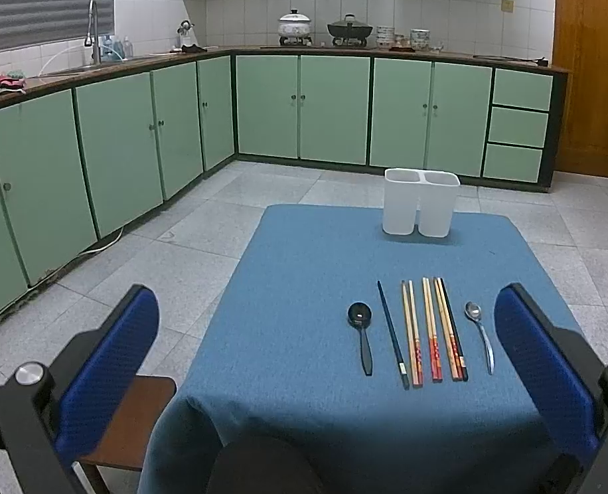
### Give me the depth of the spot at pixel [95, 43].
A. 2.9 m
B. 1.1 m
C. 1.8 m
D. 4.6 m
C

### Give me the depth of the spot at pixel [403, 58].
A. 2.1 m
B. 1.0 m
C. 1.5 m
A

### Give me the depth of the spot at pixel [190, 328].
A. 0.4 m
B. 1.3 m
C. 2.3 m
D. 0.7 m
B

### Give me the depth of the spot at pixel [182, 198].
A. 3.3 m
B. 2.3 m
B

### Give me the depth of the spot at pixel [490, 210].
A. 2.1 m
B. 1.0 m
A

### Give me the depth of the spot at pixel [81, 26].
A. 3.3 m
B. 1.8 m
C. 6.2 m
B

